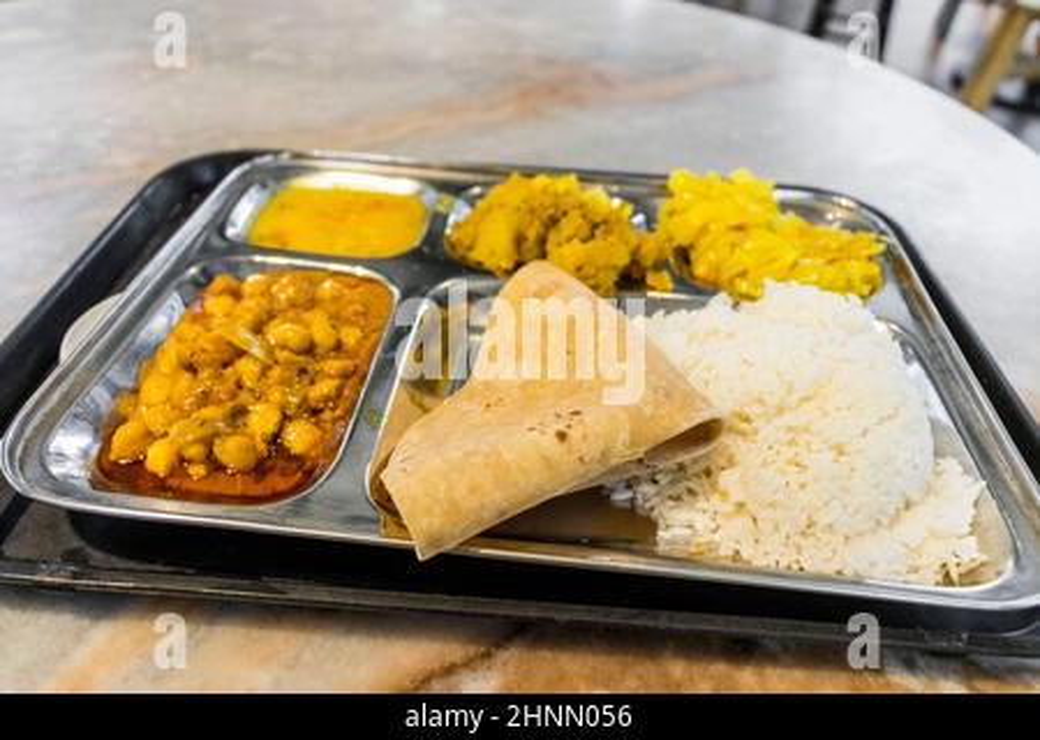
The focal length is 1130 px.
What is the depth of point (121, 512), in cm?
37.9
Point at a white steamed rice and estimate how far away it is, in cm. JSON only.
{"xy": [810, 447], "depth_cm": 41.5}
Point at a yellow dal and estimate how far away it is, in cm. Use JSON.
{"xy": [340, 220], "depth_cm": 57.1}
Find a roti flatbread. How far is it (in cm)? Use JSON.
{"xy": [544, 415], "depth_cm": 39.7}
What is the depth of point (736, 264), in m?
0.52
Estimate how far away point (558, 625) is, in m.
0.38
